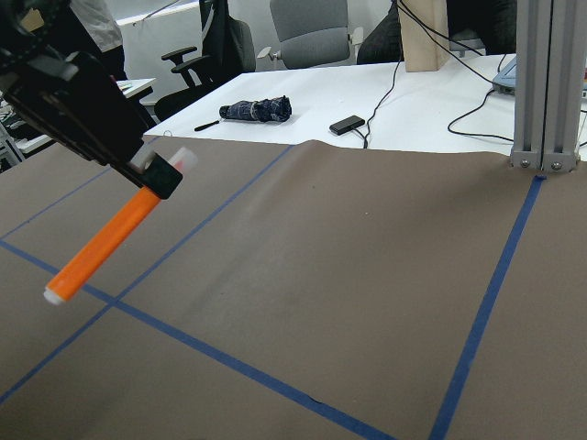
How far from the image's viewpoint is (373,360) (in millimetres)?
363

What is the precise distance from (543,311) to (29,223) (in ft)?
2.740

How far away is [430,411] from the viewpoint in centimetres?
31.6

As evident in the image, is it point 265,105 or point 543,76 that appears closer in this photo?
point 543,76

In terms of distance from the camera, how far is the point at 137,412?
386 mm

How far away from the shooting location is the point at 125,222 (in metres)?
0.270

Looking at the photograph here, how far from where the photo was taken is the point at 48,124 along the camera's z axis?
0.232 meters

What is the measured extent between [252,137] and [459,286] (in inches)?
31.76

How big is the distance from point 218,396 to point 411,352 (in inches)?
6.83

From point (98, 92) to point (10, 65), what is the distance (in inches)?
1.48

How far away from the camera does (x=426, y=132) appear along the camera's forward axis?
88.7cm

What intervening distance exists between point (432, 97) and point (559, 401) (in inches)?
33.36

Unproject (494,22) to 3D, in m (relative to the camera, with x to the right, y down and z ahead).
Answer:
(0.581, -0.567, 1.218)

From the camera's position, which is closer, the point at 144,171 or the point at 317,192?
the point at 144,171

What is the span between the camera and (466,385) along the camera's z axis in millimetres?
324

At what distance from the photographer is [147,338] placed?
1.510 ft

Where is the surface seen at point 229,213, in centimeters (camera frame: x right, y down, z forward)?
(-9.5, -0.8, 62.7)

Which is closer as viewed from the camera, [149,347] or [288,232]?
[149,347]

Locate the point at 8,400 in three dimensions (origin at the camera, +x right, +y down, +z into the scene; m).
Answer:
(-0.298, 0.191, 0.440)

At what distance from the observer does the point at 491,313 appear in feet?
1.209

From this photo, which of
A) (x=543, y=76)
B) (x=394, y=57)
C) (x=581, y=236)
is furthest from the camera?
(x=394, y=57)

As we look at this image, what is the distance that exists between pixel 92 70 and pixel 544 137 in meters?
0.471

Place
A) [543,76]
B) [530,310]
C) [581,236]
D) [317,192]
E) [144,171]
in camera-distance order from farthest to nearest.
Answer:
[317,192], [543,76], [581,236], [530,310], [144,171]
